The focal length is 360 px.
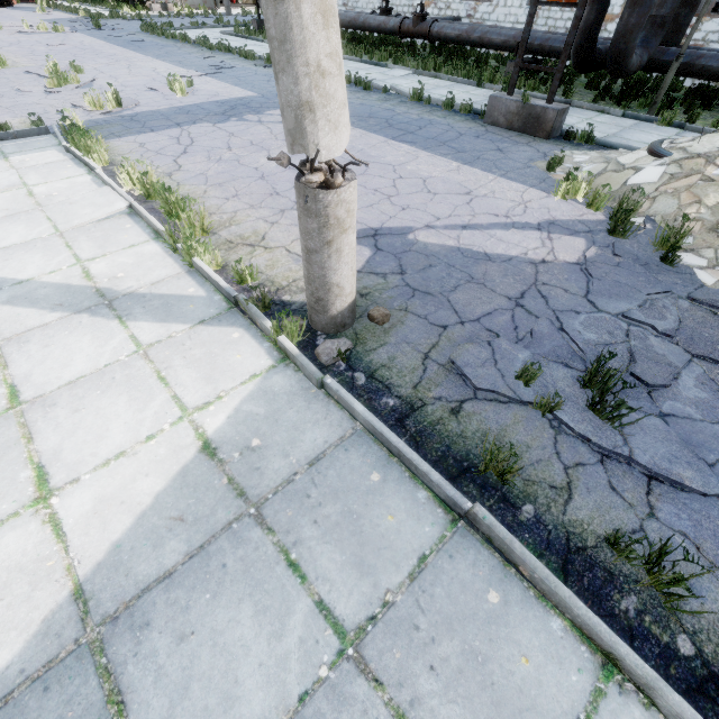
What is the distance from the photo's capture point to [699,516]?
2.47 meters

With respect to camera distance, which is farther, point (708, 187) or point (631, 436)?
point (708, 187)

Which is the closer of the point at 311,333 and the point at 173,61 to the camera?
the point at 311,333

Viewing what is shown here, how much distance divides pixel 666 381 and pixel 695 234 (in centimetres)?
316

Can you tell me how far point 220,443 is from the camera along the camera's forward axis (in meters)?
2.77

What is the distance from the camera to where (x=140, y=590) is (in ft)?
6.90

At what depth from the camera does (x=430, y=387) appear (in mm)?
3197

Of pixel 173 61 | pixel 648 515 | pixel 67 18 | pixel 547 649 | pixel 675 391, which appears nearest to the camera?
pixel 547 649

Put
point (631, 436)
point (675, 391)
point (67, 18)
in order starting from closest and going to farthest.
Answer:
point (631, 436), point (675, 391), point (67, 18)

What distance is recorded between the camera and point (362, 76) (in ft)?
41.7

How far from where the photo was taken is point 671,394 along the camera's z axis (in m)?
3.20

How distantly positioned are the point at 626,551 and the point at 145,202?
23.0 ft

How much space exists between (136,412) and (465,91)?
13.6 meters

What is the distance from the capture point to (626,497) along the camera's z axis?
2.55m

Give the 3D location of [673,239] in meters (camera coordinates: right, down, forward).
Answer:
(4.08, -1.56, 4.68)

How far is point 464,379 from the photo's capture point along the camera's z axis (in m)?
3.27

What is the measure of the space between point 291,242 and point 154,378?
259cm

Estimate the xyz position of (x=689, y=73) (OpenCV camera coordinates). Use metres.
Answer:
(9.18, -7.96, 10.01)

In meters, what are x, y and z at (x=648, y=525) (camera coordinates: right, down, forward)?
(1.95, 1.12, 2.42)

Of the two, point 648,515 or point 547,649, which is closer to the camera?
point 547,649

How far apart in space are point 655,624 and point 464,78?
51.5 ft

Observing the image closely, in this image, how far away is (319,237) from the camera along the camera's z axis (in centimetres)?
289

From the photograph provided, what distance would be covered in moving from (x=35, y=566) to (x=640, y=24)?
14.0 metres
